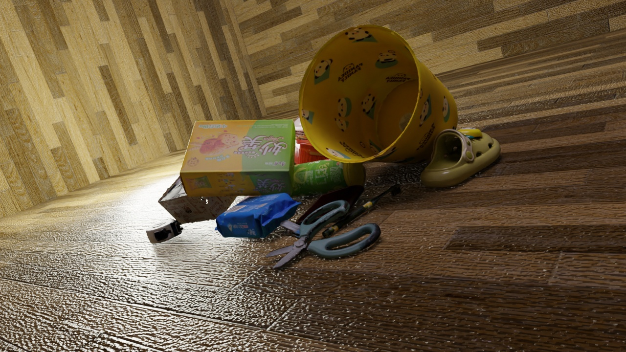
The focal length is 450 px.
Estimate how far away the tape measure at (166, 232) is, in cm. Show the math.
Edge pixels: (147, 237), (180, 224)
Real size parallel to the image plane ≈ 7.5 cm
Apparent size = √((180 − 147)² + (237 − 224)²) = 35 px
Distance = focal length × real size / apparent size = 450 × 7.5 / 35 = 96.4 cm
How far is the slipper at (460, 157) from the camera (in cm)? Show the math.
Edge pixels: (422, 184), (496, 139)
Real size parallel to the image plane ≈ 14.9 cm
Apparent size = √((496 − 422)² + (184 − 139)²) = 87 px
Distance = focal length × real size / apparent size = 450 × 14.9 / 87 = 77.1 cm
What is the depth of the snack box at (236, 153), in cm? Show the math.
Edge pixels: (183, 159), (293, 158)
Real size parallel to the image plane ≈ 21.9 cm
Apparent size = √((293 − 183)² + (159 − 158)²) = 110 px
Distance = focal length × real size / apparent size = 450 × 21.9 / 110 = 89.6 cm
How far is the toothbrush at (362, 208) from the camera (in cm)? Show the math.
Edge pixels: (322, 235), (400, 186)
Real size parallel to the image plane ≈ 15.1 cm
Apparent size = √((400 − 322)² + (235 − 186)²) = 92 px
Distance = focal length × real size / apparent size = 450 × 15.1 / 92 = 73.9 cm
